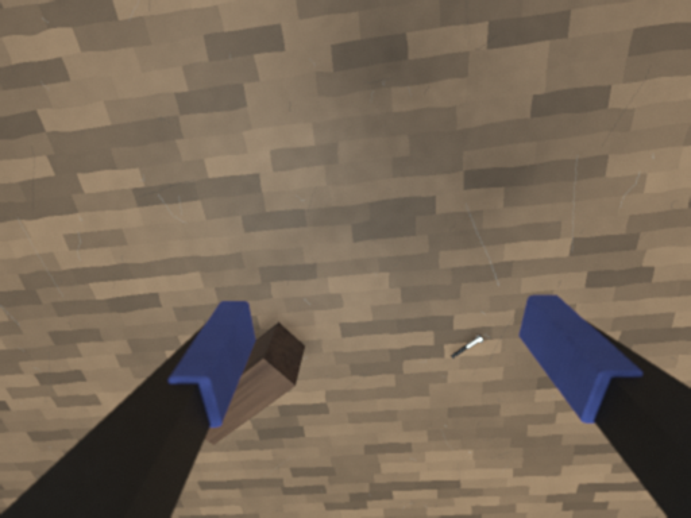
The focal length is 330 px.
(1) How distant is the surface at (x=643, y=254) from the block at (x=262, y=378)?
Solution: 21.3cm
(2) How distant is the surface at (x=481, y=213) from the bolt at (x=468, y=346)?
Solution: 8.0cm
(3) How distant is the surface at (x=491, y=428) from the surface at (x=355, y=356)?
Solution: 11.0cm
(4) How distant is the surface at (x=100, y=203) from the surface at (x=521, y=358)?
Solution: 25.9cm
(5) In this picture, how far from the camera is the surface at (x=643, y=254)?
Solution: 17.7cm
